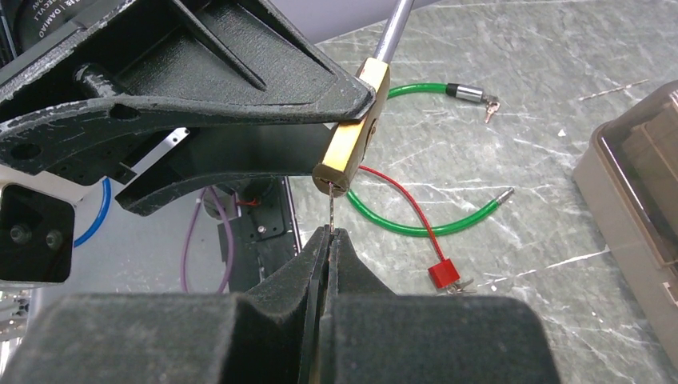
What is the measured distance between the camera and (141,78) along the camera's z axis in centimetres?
12.5

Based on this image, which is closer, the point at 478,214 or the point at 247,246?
the point at 478,214

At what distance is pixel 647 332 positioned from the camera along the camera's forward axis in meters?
0.424

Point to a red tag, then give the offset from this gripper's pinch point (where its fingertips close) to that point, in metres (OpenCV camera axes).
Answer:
[441, 274], offset (0.137, 0.096, 0.322)

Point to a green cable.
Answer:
[416, 232]

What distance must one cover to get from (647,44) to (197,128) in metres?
0.692

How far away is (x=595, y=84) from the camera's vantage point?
54.0 centimetres

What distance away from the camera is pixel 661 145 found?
0.340 meters

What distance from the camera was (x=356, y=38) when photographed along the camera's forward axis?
0.664 m

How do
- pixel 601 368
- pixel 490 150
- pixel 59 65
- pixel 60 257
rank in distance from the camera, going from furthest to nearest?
1. pixel 490 150
2. pixel 601 368
3. pixel 60 257
4. pixel 59 65

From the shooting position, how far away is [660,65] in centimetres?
52.9

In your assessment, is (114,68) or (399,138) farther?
(399,138)

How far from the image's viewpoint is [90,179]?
0.160m

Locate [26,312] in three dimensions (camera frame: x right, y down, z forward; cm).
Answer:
(-56.2, 21.5, 60.6)

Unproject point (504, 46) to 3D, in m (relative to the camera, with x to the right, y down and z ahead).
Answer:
(0.274, -0.249, 0.594)

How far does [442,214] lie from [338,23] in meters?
0.423

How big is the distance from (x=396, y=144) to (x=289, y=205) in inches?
7.96

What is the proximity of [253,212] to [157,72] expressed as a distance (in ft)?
1.526

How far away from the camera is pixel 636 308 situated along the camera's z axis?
43.4 cm
